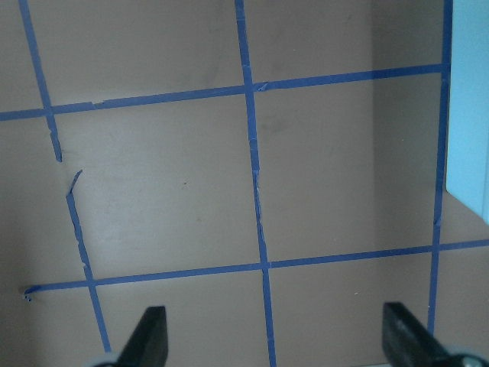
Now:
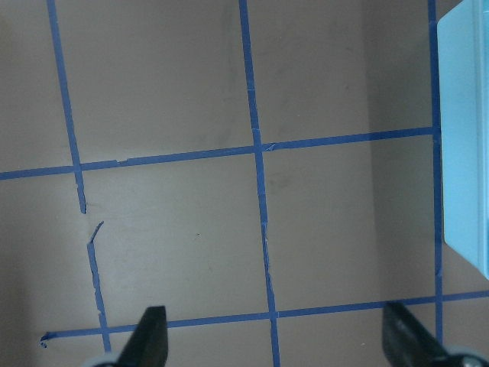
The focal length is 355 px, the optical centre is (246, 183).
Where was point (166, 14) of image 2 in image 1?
out of view
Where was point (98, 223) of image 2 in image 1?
[76, 172]
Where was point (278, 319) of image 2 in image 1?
[270, 269]
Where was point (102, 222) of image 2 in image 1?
[81, 170]
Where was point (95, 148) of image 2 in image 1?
[67, 89]
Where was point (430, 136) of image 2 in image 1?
[438, 74]
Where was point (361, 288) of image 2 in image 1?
[356, 238]
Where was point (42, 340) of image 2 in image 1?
[26, 294]
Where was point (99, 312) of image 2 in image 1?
[84, 264]
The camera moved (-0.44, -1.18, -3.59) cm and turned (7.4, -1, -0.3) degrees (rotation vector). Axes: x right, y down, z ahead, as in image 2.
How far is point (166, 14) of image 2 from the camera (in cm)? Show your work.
Match in image 1: out of view, so can't triangulate
Estimated depth ~ 45.0 cm
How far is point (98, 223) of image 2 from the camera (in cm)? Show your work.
Match in image 1: (76, 172)
Lens distortion: small
Corrected for the turn = (76, 172) rotated by (-7.4, 1, 0.3) degrees = (83, 217)
Disparity in x = 83 - 98 = -15 px
Pixels from centre = 83 - 246 = -163 px
Depth = (focal length * move right - pixels from centre * move ahead) / disparity = (355 * (-0.44) - (-163) * (-3.59)) / (-15) = (-156.2 - 585.17) / (-15) = -741.37 / (-15) = 49.4 cm
